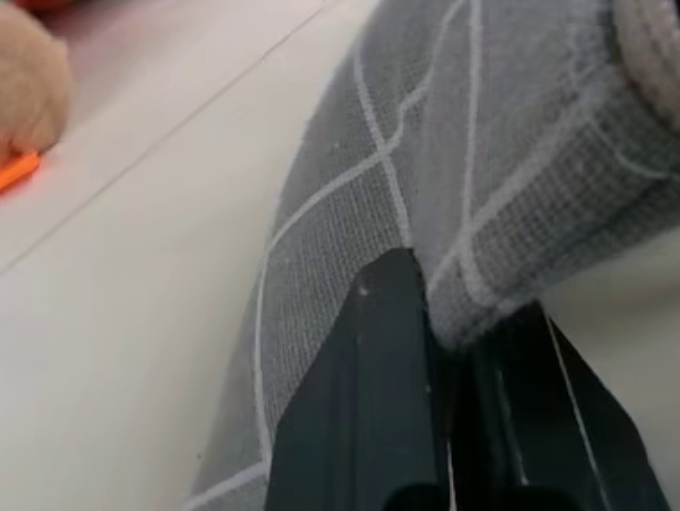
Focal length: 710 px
Guess how far pixel column 51, row 94 is from the lens. I need it in centimeters. Digits only.

33.6

how far between pixel column 581, row 236 and pixel column 60, row 94
I need it in centimeters. Digits only.

32.8

In terms of distance from the camera, does pixel column 581, row 236 exceed pixel column 252, row 468?

No.

Estimate the camera's range to pixel column 60, row 94. I need it in centimeters. Digits only.

34.1

